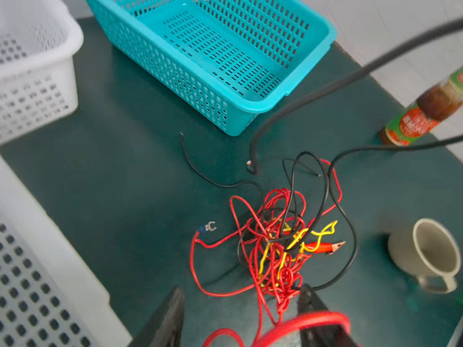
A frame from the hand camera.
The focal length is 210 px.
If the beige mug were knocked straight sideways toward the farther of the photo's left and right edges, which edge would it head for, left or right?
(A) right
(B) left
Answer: (B) left
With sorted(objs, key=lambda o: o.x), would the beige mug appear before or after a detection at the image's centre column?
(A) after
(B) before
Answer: (A) after
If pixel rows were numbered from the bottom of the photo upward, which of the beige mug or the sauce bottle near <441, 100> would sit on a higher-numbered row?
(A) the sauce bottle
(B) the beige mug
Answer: (A) the sauce bottle
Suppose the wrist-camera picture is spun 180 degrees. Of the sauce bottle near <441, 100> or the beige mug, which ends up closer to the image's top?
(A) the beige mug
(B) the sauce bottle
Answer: (A) the beige mug
